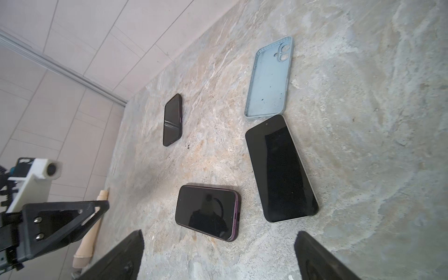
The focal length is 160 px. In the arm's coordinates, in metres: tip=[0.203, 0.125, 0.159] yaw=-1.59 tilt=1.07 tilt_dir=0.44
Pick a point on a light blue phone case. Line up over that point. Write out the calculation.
Light blue phone case: pixel (268, 79)
Where the gripper would land: (288, 234)
Gap right in the image ≈ 0.014 m, after correcting for the viewing angle (in raw pixels, the point is left of the landing spot)
Gap up in the image ≈ 0.243 m
Image right, in the arm's axes = (cos(yaw), sin(yaw)) = (cos(-1.59), sin(-1.59)) = (-0.019, -1.000)
Image up, in the arm's axes = (-sin(yaw), cos(yaw)) = (1.000, -0.019)
Move = gap right × image right + gap up × image up = 0.014 × (-0.019, -1.000) + 0.243 × (1.000, -0.019) = (0.243, -0.019) m
Target = tip + move = (0.203, 0.125) + (0.243, -0.019) = (0.446, 0.106) m
Distance to move = √(0.243² + (-0.019)²) = 0.244 m
Lined up before the move (within 0.02 m)? 0.244 ≥ 0.02, so no
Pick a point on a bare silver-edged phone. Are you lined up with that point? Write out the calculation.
Bare silver-edged phone: pixel (281, 169)
Where the gripper would land: (288, 234)
Gap right in the image ≈ 0.008 m, after correcting for the viewing angle (in raw pixels, the point is left of the landing spot)
Gap up in the image ≈ 0.077 m
Image right, in the arm's axes = (cos(yaw), sin(yaw)) = (cos(-1.59), sin(-1.59)) = (-0.019, -1.000)
Image up, in the arm's axes = (-sin(yaw), cos(yaw)) = (1.000, -0.019)
Move = gap right × image right + gap up × image up = 0.008 × (-0.019, -1.000) + 0.077 × (1.000, -0.019) = (0.077, -0.009) m
Target = tip + move = (0.203, 0.125) + (0.077, -0.009) = (0.280, 0.116) m
Distance to move = √(0.077² + (-0.009)²) = 0.078 m
Lined up (within 0.02 m)? 0.078 ≥ 0.02, so no
